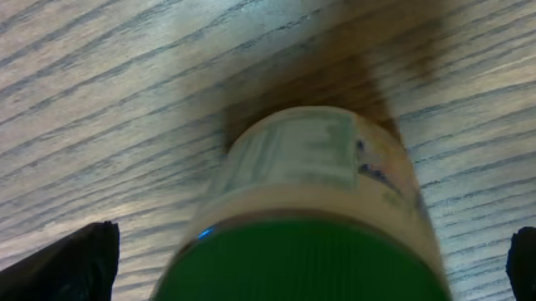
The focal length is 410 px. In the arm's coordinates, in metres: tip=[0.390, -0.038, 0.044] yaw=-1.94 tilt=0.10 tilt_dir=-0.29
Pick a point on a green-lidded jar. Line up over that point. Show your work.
Green-lidded jar: at (310, 249)
Where the gripper would land: (317, 151)
Error right in the image ~ 0.000 m
Error up in the image ~ 0.015 m (as if seen from straight overhead; perspective puts the point's pixel below the landing spot)
Image right, in the arm's axes = (cos(yaw), sin(yaw)) = (cos(-1.94), sin(-1.94)) = (-0.361, -0.933)
Image up, in the arm's axes = (-sin(yaw), cos(yaw)) = (0.933, -0.361)
Move = error right * image right + error up * image up = 0.000 * (-0.361, -0.933) + 0.015 * (0.933, -0.361) = (0.014, -0.005) m
Goal = tip + move = (0.390, -0.038) + (0.014, -0.005) = (0.404, -0.043) m
Distance to move = sqrt(0.014**2 + (-0.005)**2) = 0.015 m
Lined up already (within 0.02 m)? 0.015 < 0.02, so yes
